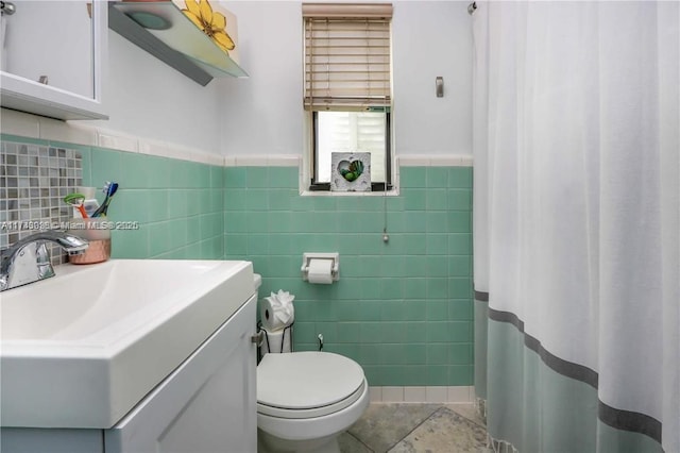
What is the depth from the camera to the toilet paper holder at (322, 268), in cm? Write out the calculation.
Opposite edges: (300, 268), (338, 269)
Actual size parallel to the image plane: about 19.4 cm
Apparent size = sqrt((338 - 300)^2 + (269 - 268)^2) = 38 px
Focal length: about 360 px
Depth = focal length * actual size / apparent size = 360 * 19.4 / 38 = 183.8 cm
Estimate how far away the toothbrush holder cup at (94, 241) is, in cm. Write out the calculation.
Opposite edges: (89, 218), (89, 264)
Actual size parallel to the image plane: about 11.9 cm
Apparent size = 264 - 218 = 46 px
Depth = focal length * actual size / apparent size = 360 * 11.9 / 46 = 93.1 cm
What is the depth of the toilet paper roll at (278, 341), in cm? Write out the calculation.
Opposite edges: (261, 345), (292, 345)
Actual size parallel to the image plane: about 15.1 cm
Apparent size = 292 - 261 = 31 px
Depth = focal length * actual size / apparent size = 360 * 15.1 / 31 = 175.4 cm
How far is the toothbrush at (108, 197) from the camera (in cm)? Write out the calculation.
Opposite edges: (113, 181), (97, 217)
Actual size parallel to the image plane: about 10.7 cm
Apparent size = sqrt((113 - 97)^2 + (217 - 181)^2) = 39 px
Depth = focal length * actual size / apparent size = 360 * 10.7 / 39 = 98.8 cm
